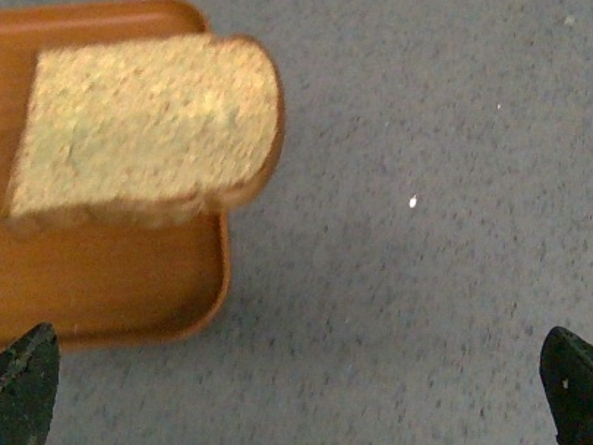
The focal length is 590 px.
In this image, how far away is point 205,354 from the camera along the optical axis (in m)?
0.275

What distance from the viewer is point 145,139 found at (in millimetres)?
296

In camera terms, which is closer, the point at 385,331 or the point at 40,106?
the point at 385,331

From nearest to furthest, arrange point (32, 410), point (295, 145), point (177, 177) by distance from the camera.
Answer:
1. point (32, 410)
2. point (177, 177)
3. point (295, 145)

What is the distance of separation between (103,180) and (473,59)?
23.9 centimetres

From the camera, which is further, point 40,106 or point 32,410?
point 40,106

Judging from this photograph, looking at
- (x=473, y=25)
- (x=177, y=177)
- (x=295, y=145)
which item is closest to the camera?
(x=177, y=177)

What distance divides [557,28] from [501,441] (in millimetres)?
267

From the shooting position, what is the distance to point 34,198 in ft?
0.937

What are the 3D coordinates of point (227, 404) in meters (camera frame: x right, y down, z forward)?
(-0.032, 0.083, 0.266)

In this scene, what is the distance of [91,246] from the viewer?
11.68 inches

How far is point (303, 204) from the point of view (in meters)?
0.317

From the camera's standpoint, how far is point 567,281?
305 mm

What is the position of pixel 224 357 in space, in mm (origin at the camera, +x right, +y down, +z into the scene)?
(-34, 64, 275)

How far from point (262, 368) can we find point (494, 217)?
14.8 centimetres

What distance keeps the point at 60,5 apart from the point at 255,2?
0.127m

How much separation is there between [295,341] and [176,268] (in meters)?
0.070

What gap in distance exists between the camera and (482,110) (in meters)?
0.353

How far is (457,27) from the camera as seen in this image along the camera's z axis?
0.384 m

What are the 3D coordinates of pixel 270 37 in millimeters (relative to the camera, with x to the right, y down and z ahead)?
(-17, -119, 373)

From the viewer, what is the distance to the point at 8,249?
0.965 feet

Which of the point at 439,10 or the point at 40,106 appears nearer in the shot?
the point at 40,106

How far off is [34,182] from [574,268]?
28.0 centimetres
